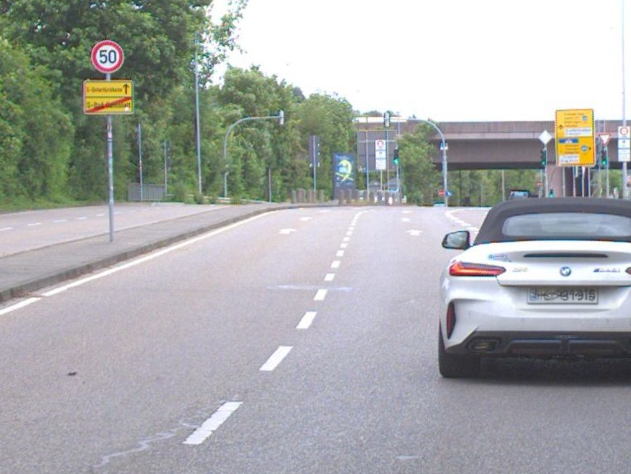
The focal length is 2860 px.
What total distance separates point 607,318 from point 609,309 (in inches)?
2.7

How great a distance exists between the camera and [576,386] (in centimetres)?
1805

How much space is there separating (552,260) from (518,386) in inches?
57.8

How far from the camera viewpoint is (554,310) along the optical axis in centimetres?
1912

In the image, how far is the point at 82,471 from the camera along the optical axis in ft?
44.2

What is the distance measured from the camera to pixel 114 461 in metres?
13.9

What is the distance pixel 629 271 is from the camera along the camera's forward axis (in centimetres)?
1915

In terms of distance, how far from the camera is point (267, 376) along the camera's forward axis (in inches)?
728

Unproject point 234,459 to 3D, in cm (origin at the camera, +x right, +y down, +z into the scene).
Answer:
(-40, 108, 1399)

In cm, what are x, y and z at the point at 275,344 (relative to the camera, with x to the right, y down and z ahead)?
(-30, 81, 2164)

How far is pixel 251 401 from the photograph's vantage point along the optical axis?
17.1 m

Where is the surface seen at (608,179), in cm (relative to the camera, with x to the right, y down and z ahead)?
(210, -41, 2035)

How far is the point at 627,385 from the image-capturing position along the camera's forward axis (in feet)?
60.5

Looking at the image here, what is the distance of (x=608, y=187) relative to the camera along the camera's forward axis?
20.2m
